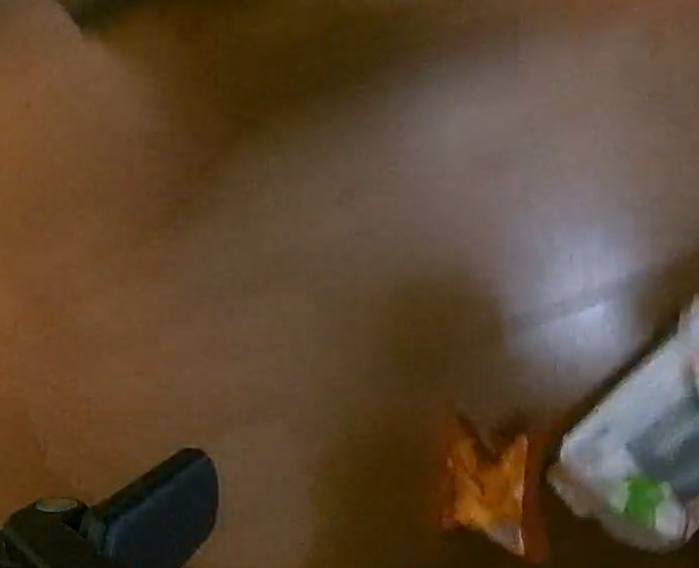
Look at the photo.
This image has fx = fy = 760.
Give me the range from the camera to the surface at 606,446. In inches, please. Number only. 12.0
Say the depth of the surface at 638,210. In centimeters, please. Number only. 32.6
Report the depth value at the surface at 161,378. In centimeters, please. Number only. 34.5
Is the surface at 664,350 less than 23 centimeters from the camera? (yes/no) No.
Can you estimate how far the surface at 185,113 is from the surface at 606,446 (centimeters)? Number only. 23.8
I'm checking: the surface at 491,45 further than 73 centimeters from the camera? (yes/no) No.
